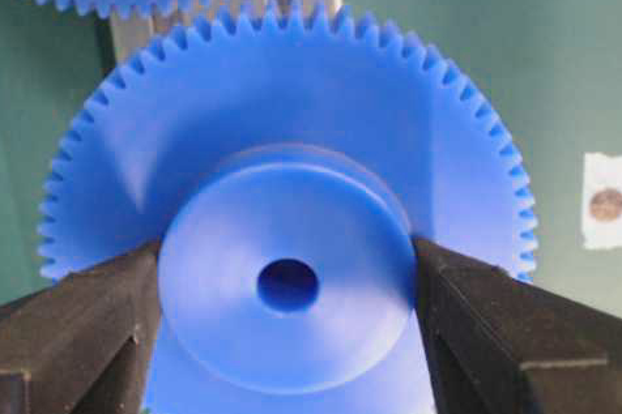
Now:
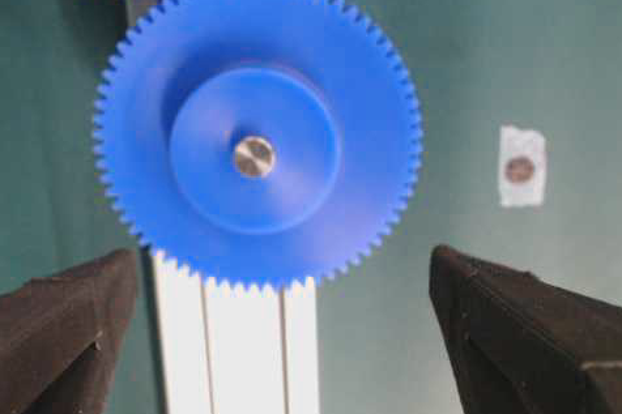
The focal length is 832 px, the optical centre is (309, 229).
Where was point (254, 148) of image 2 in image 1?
moved
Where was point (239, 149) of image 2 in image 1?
moved
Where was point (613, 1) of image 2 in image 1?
out of view
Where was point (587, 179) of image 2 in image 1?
out of view
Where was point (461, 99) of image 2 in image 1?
[536, 123]
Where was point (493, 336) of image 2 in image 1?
on the gripper
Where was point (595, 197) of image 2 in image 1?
out of view
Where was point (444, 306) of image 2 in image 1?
on the gripper
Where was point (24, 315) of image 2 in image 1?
on the gripper
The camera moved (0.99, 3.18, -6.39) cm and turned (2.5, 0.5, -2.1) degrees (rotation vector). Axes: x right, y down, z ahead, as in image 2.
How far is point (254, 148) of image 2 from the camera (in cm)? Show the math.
Match in image 1: it moved, so can't triangulate
Depth ≈ 24.4 cm
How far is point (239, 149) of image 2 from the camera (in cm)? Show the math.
Match in image 1: it moved, so can't triangulate
Depth ≈ 24.4 cm
